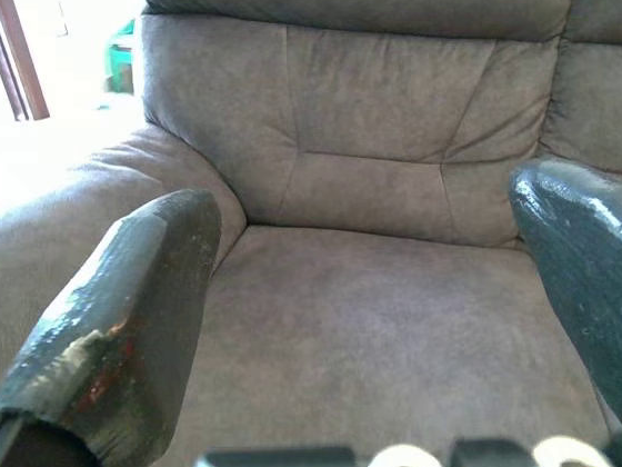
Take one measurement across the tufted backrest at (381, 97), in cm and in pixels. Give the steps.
Actual size ≈ 63.7 cm
Edge pixels: (144, 97), (548, 97)
Size in the image = 548 - 144 = 404 px
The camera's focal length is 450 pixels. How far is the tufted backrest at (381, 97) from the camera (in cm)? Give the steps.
Depth = focal length × actual size / size in the image = 450 × 63.7 / 404 = 71.0 cm
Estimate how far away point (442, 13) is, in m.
0.64
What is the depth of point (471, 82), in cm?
66.2
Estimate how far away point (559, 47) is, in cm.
65.2
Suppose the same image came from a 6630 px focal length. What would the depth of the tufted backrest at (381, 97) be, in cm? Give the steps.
Depth = focal length × actual size / size in the image = 6630 × 63.7 / 404 = 1045.4 cm
